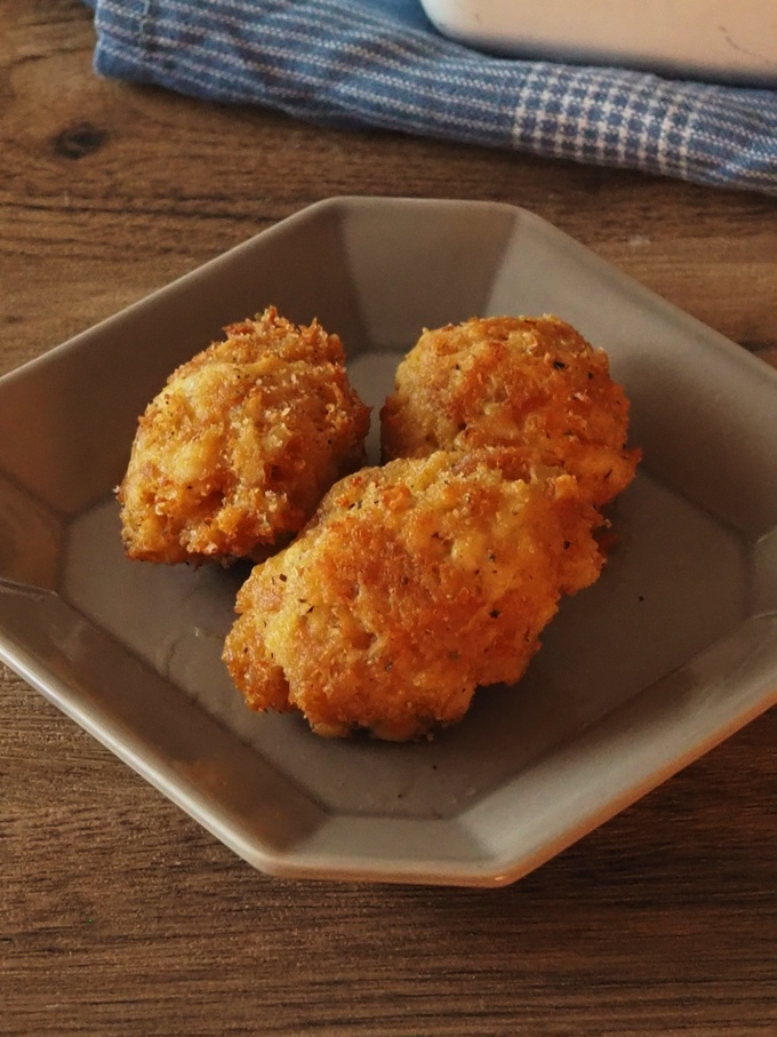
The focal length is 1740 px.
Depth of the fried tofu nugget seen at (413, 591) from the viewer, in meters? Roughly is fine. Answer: Approximately 0.29m.
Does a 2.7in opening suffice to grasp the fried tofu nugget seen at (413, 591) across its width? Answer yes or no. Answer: Yes.
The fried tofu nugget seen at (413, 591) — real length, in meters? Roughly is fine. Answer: 0.07m, roughly.
